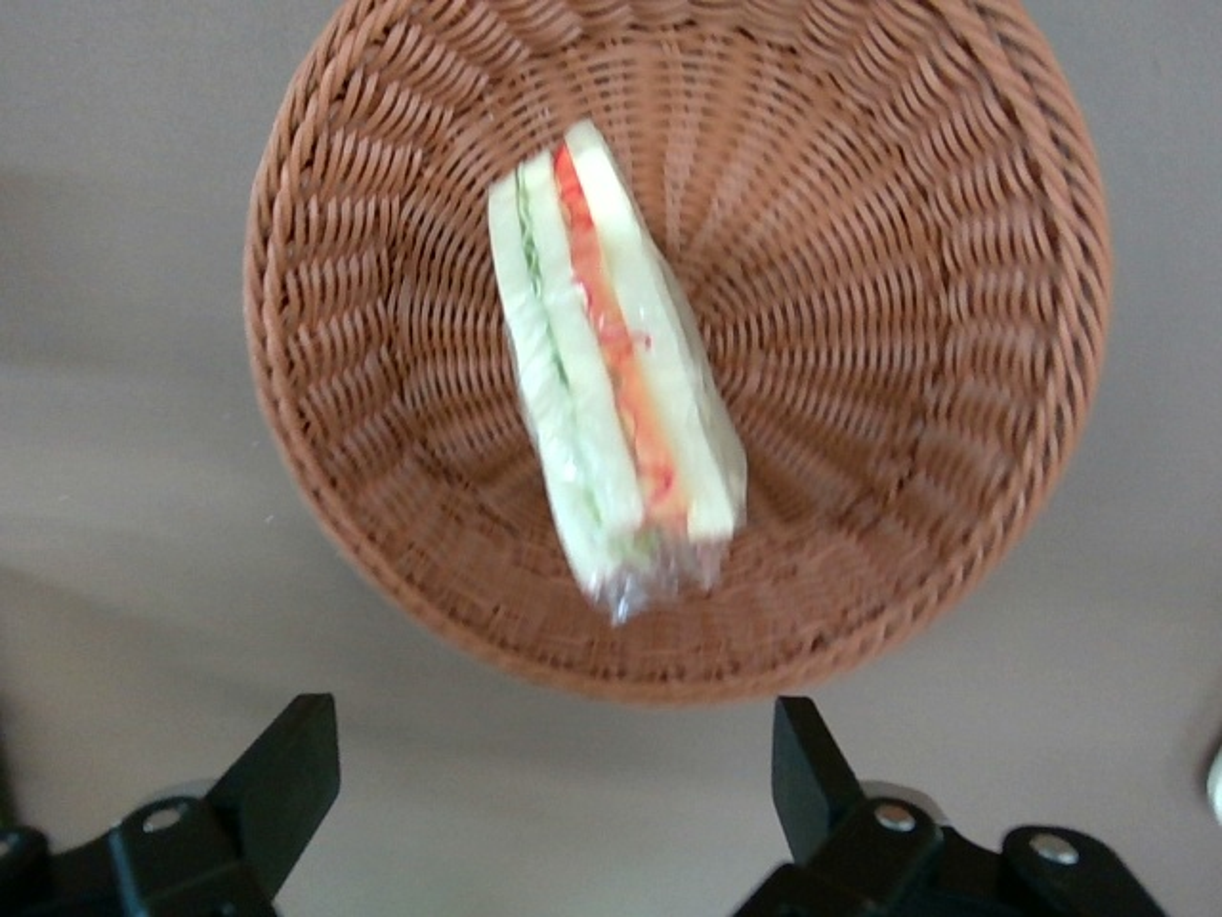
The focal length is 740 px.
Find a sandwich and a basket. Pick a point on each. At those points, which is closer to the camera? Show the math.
Sandwich: at (613, 392), depth: about 21.0 cm
Basket: at (919, 381), depth: about 29.2 cm
Compare the depths: 21.0 < 29.2
Closer: sandwich
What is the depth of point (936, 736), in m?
0.375
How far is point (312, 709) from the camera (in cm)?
13.7
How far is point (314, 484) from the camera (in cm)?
28.7
